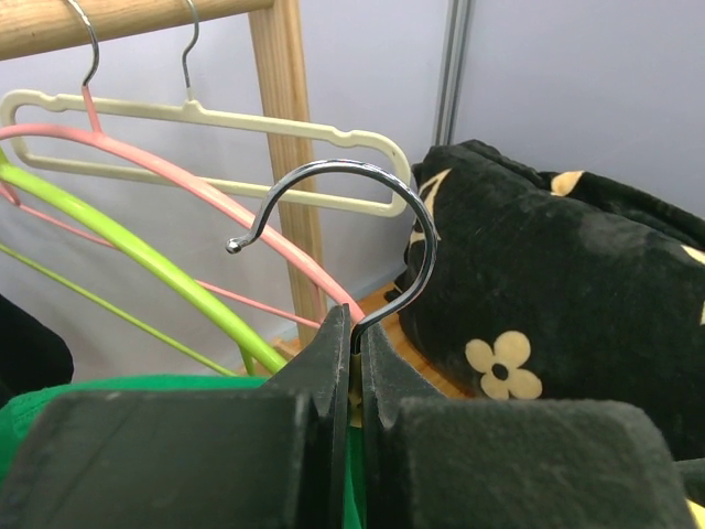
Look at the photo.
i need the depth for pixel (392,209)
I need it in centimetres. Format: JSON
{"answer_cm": 35.0}
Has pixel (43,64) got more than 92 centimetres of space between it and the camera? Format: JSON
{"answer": false}
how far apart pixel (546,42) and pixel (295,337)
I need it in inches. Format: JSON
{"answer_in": 24.5}
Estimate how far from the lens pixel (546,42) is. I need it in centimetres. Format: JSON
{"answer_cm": 61.2}
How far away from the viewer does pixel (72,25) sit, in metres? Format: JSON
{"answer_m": 0.233}
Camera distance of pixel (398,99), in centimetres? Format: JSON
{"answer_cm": 70.6}
